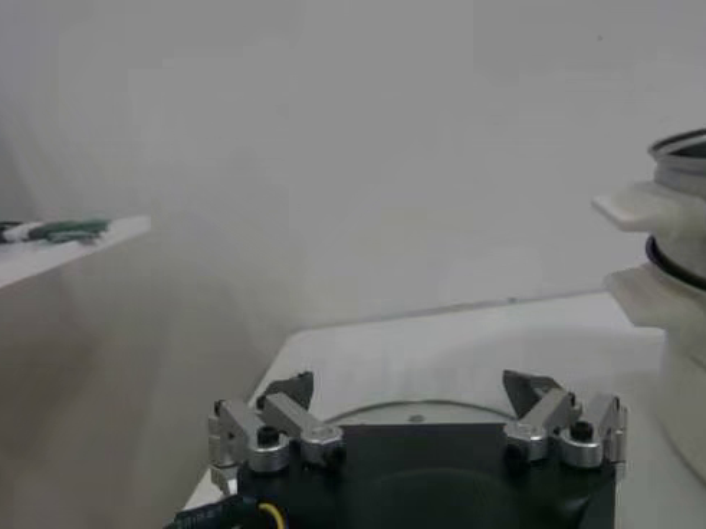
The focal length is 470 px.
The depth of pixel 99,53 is 62.7 cm.
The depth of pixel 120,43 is 62.0 cm.
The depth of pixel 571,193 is 60.2 cm.
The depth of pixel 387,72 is 58.8 cm.
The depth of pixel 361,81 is 59.5 cm.
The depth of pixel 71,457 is 83.0 cm.
